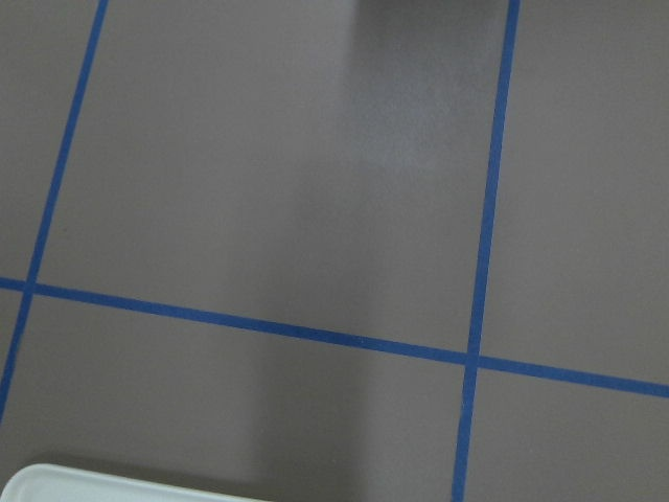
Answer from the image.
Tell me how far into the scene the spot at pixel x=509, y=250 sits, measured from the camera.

~415 mm

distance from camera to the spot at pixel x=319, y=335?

~416 mm

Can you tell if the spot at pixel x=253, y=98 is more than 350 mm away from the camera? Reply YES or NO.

YES

